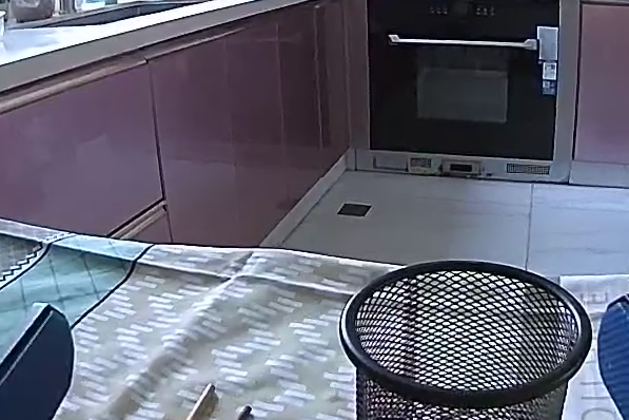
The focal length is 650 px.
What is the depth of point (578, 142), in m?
2.406
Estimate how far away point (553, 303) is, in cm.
23.4
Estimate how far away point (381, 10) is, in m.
2.483
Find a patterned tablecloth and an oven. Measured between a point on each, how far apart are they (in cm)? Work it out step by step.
Patterned tablecloth: pixel (159, 328), depth ≈ 38.1 cm
Oven: pixel (464, 74), depth ≈ 247.1 cm
Gap across the image ≈ 70.5 cm
Depth gap = 247.1 - 38.1 = 209.0 cm
Total distance = sqrt(gap across the image^2 + depth gap^2) = sqrt(70.5^2 + 209.0^2) = 220.6 cm
